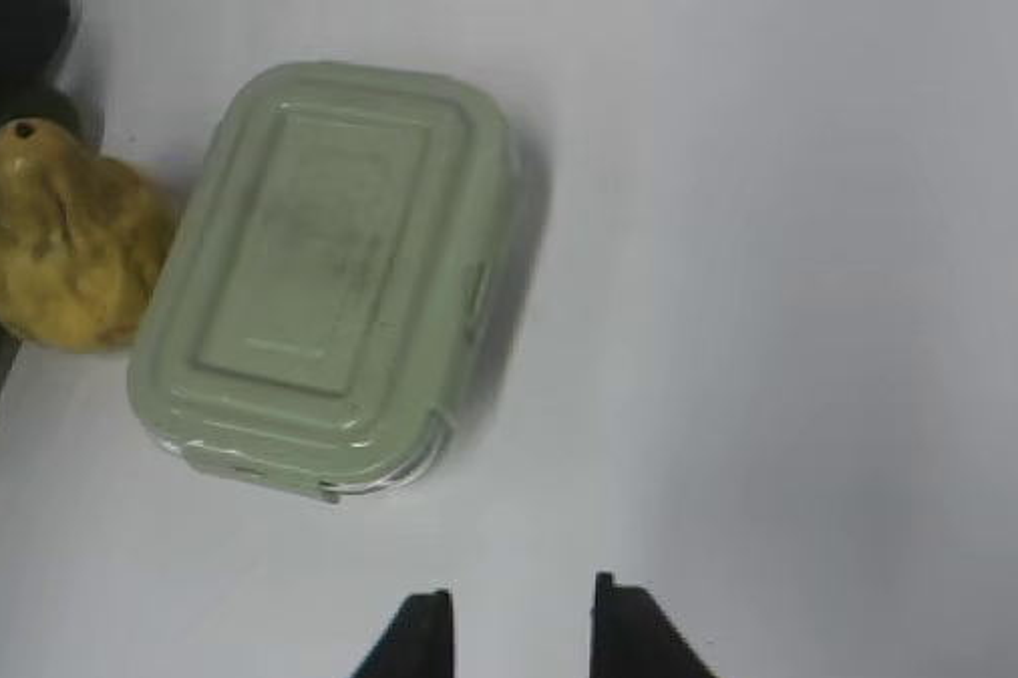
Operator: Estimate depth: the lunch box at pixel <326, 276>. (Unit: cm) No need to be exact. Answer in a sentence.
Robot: The lunch box at pixel <326, 276> is at a depth of 31 centimetres.
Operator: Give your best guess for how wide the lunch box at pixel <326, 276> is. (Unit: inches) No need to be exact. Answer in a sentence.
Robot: The span of the lunch box at pixel <326, 276> from edge to edge is 4 inches.
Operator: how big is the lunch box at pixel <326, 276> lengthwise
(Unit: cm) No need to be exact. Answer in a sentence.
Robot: Judging from the image, the lunch box at pixel <326, 276> is about 15 centimetres long.
